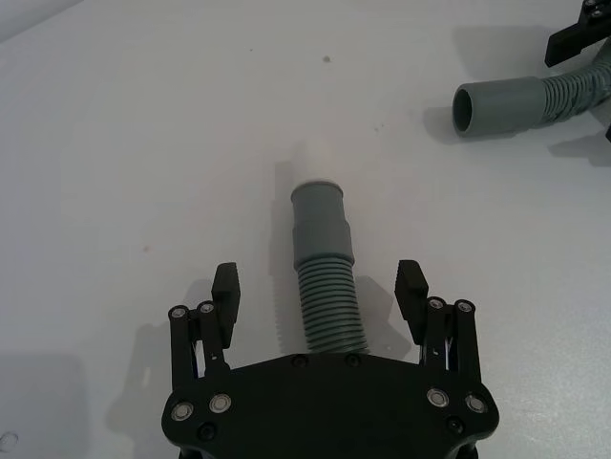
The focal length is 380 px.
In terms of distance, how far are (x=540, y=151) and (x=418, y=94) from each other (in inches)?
2.89

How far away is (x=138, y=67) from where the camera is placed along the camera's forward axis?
0.185 meters

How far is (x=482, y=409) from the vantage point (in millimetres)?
93

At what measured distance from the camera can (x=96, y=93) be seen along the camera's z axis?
0.570ft

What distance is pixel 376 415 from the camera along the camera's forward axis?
0.297ft

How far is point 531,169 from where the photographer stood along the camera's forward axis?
19.6 cm

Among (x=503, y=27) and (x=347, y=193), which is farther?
(x=503, y=27)

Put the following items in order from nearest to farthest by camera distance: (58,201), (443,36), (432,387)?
(432,387), (58,201), (443,36)

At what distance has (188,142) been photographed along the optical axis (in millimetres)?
169

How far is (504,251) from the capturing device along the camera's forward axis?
17.0 cm

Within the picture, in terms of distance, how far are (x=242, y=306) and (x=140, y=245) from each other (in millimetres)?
46

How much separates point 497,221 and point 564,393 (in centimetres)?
7.6

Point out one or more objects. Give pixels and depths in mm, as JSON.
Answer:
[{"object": "white-tipped hose", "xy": [321, 230], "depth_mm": 135}]

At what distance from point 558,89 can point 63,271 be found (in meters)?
0.234

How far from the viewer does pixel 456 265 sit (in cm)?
16.3

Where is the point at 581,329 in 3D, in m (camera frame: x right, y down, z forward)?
(0.118, 0.042, 0.158)

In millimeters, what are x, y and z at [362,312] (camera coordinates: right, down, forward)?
(23, 32, 147)

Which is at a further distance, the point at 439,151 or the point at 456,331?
the point at 439,151
